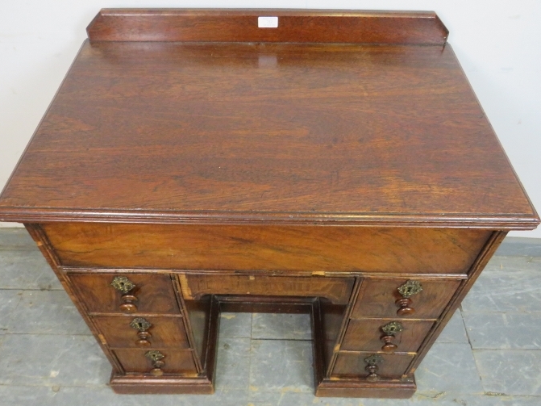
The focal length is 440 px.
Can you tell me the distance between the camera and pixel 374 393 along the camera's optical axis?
134 centimetres

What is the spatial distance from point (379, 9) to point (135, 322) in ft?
3.10

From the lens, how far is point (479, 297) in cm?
161

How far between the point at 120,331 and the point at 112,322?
0.16ft

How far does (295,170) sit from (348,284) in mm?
324

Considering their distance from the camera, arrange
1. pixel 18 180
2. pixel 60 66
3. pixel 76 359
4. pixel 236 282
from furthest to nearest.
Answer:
pixel 76 359 > pixel 60 66 > pixel 236 282 > pixel 18 180

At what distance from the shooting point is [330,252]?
0.84 m

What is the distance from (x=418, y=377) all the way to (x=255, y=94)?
1.04 metres

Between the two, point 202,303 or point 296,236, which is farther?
point 202,303

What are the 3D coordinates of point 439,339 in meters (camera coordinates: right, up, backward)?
(0.57, -0.46, -1.49)

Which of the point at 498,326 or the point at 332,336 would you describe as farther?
the point at 498,326

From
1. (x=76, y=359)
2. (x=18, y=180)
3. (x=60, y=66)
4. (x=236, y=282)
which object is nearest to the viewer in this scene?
(x=18, y=180)

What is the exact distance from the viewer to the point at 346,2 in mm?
1041

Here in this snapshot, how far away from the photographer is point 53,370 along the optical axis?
140 cm

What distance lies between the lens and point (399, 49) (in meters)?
1.06

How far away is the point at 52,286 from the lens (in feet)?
5.29

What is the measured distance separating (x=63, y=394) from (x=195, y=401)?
0.41 m

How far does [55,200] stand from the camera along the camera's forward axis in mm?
723

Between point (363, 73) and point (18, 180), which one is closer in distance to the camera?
point (18, 180)

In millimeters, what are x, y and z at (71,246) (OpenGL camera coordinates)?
(-375, -82, -826)

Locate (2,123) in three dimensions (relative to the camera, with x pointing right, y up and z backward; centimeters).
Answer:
(-80, 24, -131)

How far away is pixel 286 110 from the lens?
2.93 ft

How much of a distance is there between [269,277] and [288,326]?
0.65 metres
